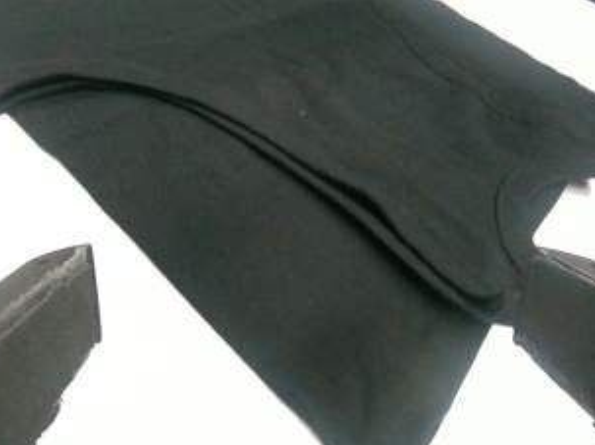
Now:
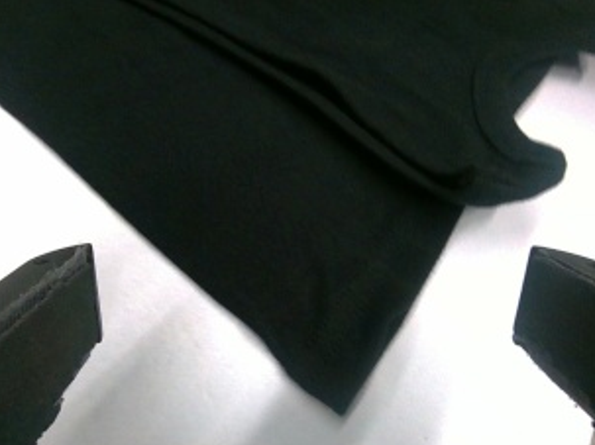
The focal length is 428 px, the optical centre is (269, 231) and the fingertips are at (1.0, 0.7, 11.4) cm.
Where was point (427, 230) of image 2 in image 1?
[460, 343]
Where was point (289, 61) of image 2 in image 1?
[341, 181]
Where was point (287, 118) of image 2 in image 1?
[338, 230]
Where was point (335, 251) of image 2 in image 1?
[380, 358]
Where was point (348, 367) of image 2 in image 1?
out of view
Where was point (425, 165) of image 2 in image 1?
[458, 284]
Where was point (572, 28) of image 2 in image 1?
[582, 155]
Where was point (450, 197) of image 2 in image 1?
[480, 316]
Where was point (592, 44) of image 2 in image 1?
out of view
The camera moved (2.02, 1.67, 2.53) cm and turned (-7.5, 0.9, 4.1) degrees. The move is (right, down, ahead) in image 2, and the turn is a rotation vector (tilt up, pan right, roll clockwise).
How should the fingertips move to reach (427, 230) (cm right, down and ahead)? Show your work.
Match in image 1: (460, 343)
Lens distortion: small
With the camera's turn undone = (460, 343) rotated by (7.5, -0.9, -4.1) degrees = (453, 271)
Parallax in y = 271 - 230 = 41 px
Pixels from centre = 271 - 231 = 40 px
Depth = (focal length * move down - pixels from centre * move ahead) / parallax = (428 * 1.67 - 40 * 2.53) / 41 = (714.76 - 101.2) / 41 = 613.56 / 41 = 15.0 cm
Right of the camera = (x - centre x) * depth / focal length = (427 - 269) * 15.0 / 428 = 5.5 cm
Down from the camera = (y - centre y) * depth / focal length = (230 - 231) * 15.0 / 428 = 0.0 cm
From the fingertips = (right, down, depth) - fingertips = (5.5, 0.0, 15.0) - (1.0, 0.7, 11.4) = (4.5, -0.7, 3.6) cm
Between the fingers? no
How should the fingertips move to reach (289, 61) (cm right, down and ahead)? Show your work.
Match in image 1: (341, 181)
Lens distortion: small
With the camera's turn undone = (341, 181) rotated by (7.5, -0.9, -4.1) degrees = (330, 118)
Parallax in y = 118 - 61 = 57 px
Pixels from centre = 118 - 231 = -113 px
Depth = (focal length * move down - pixels from centre * move ahead) / parallax = (428 * 1.67 - (-113) * 2.53) / 57 = (714.76 - (-285.89)) / 57 = 1000.65 / 57 = 17.6 cm
Right of the camera = (x - centre x) * depth / focal length = (289 - 269) * 17.6 / 428 = 0.8 cm
Down from the camera = (y - centre y) * depth / focal length = (61 - 231) * 17.6 / 428 = -7.0 cm
From the fingertips = (right, down, depth) - fingertips = (0.8, -7.0, 17.6) - (1.0, 0.7, 11.4) = (-0.2, -7.7, 6.2) cm
Between the fingers? no
